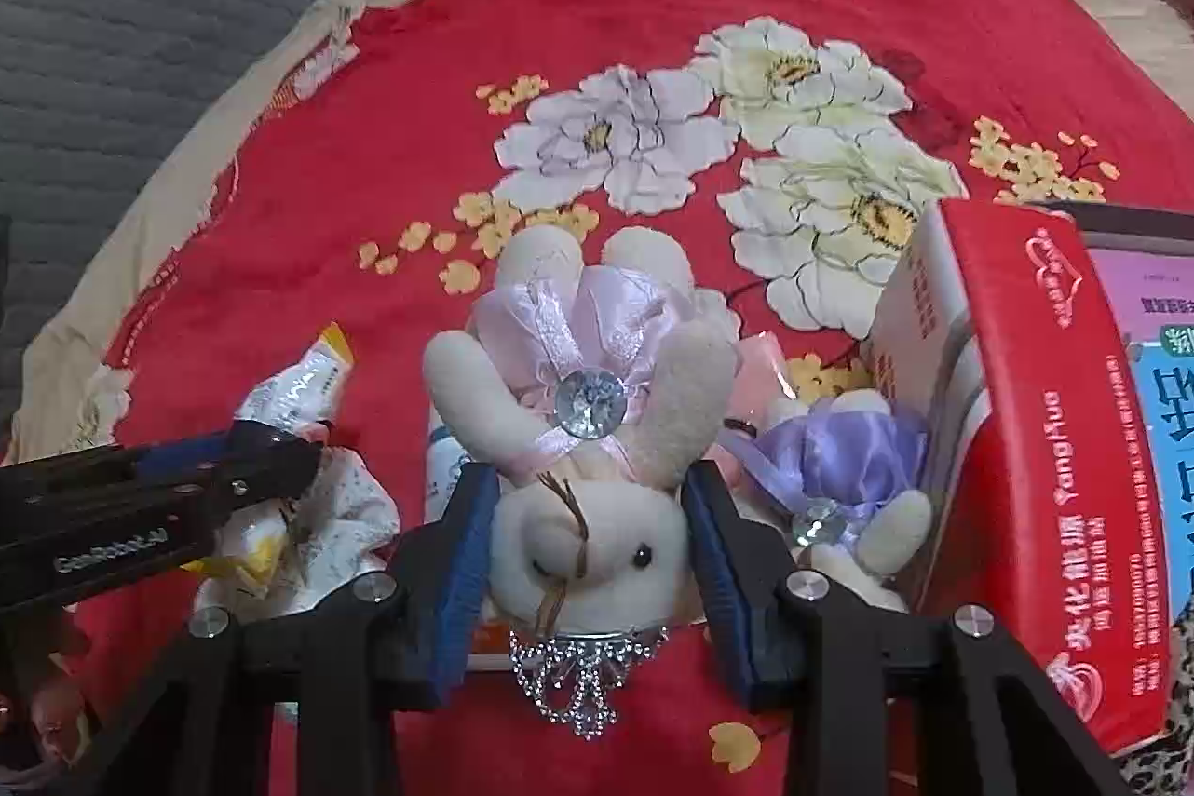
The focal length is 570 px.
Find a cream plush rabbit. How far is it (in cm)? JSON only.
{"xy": [590, 529], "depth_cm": 9.7}
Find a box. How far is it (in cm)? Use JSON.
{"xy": [995, 335], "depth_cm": 13.0}
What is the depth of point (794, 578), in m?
0.077
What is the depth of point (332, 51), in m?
0.556
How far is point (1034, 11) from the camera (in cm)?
34.8
